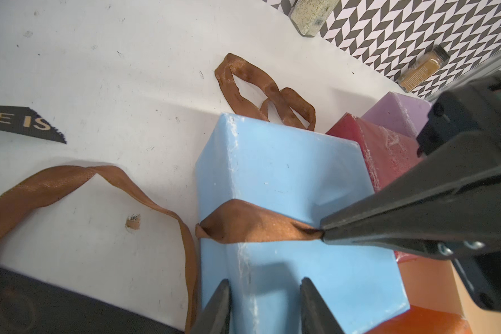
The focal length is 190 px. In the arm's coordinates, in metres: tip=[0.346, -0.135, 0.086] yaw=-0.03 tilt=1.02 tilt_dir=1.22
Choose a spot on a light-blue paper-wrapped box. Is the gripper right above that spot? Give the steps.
Light-blue paper-wrapped box: at (296, 171)
Going straight down, the gripper lands at: (250, 279)
Error right in the picture ≈ 0.029 m
Error up in the picture ≈ 0.059 m
Picture right, in the arm's axes = (cos(yaw), sin(yaw)) = (cos(-0.03), sin(-0.03)) = (1.000, -0.030)
Picture up, in the arm's axes = (-sin(yaw), cos(yaw)) = (0.030, 1.000)
Move = error right × picture right + error up × picture up = 0.029 × (1.000, -0.030) + 0.059 × (0.030, 1.000) = (0.031, 0.058) m
Target = tip + move = (0.346, -0.135) + (0.031, 0.058) = (0.377, -0.077) m
Distance to move = √(0.031² + 0.058²) = 0.066 m
Lined up (within 0.02 m)? 0.066 ≥ 0.02, so no
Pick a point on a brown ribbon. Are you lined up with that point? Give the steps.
Brown ribbon: at (234, 65)
Going straight down, the gripper lands at: (250, 279)
Error right in the picture ≈ 0.008 m, after correcting for the viewing angle (in raw pixels, the point is left of the landing spot)
Error up in the picture ≈ 0.234 m
Picture right, in the arm's axes = (cos(yaw), sin(yaw)) = (cos(-0.03), sin(-0.03)) = (1.000, -0.030)
Picture up, in the arm's axes = (-sin(yaw), cos(yaw)) = (0.030, 1.000)
Move = error right × picture right + error up × picture up = 0.008 × (1.000, -0.030) + 0.234 × (0.030, 1.000) = (0.015, 0.234) m
Target = tip + move = (0.346, -0.135) + (0.015, 0.234) = (0.361, 0.099) m
Distance to move = √(0.015² + 0.234²) = 0.234 m
Lined up (within 0.02 m)? 0.234 ≥ 0.02, so no
